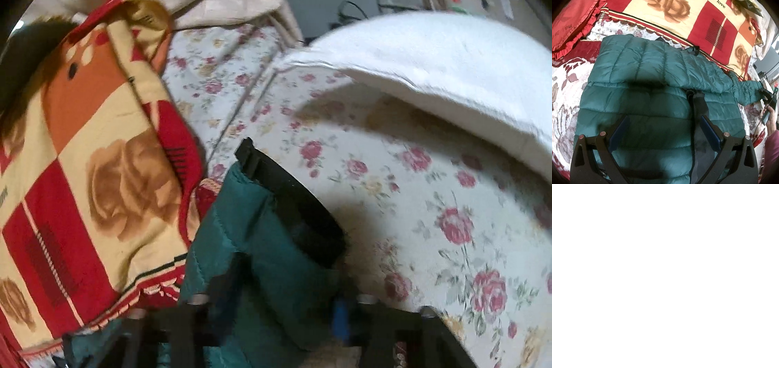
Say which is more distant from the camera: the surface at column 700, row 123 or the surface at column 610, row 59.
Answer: the surface at column 610, row 59
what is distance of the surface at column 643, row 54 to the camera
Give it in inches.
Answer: roughly 6.6 inches
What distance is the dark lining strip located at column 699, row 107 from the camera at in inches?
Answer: roughly 6.4 inches
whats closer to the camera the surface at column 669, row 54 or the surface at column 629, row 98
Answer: the surface at column 629, row 98
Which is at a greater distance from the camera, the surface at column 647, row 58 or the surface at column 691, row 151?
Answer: the surface at column 647, row 58
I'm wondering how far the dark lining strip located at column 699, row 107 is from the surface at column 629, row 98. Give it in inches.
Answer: roughly 5.1 inches
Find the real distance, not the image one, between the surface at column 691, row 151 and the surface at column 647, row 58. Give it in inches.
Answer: roughly 7.4 inches
